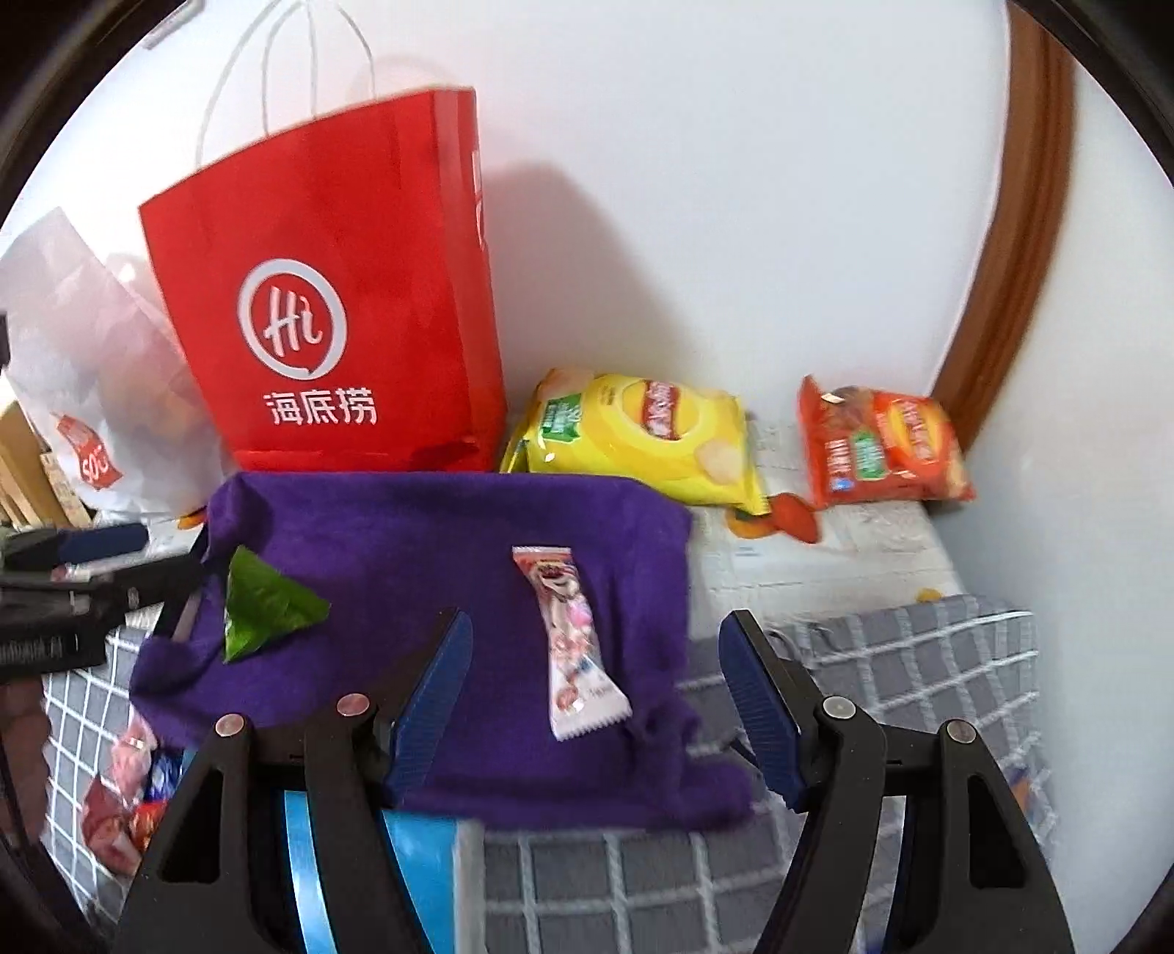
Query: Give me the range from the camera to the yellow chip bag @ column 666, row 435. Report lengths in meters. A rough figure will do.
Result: 0.32
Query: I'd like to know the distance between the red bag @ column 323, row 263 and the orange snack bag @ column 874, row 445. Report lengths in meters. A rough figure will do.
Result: 0.41
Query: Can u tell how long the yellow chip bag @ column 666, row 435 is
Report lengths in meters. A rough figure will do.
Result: 0.16
